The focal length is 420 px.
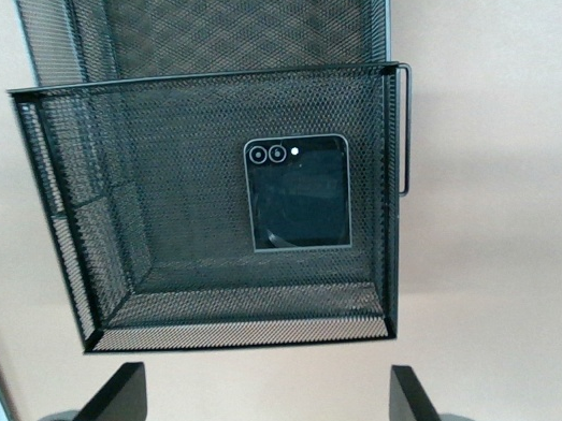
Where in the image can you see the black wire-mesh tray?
(114, 244)

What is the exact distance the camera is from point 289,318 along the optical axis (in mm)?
342

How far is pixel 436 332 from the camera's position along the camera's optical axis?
0.478 meters

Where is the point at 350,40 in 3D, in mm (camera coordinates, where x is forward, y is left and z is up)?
(391, -66, 160)

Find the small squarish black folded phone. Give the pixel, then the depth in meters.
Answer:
(298, 192), 0.291 meters

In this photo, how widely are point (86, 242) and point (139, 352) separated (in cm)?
9.7

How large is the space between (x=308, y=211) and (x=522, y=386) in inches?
16.04

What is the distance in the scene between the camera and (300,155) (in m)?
0.284

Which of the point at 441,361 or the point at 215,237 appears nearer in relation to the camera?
the point at 215,237

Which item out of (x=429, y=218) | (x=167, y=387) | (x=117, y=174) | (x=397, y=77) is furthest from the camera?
(x=167, y=387)

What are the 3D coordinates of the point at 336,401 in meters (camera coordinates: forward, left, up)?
(0.514, -0.071, -0.242)

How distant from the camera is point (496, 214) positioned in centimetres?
43.2

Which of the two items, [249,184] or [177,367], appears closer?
[249,184]

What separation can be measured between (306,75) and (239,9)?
16.4cm

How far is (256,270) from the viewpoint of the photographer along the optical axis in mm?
441

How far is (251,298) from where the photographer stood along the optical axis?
38.0cm

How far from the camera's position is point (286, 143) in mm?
282

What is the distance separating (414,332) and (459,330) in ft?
0.174

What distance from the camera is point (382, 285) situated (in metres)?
0.329
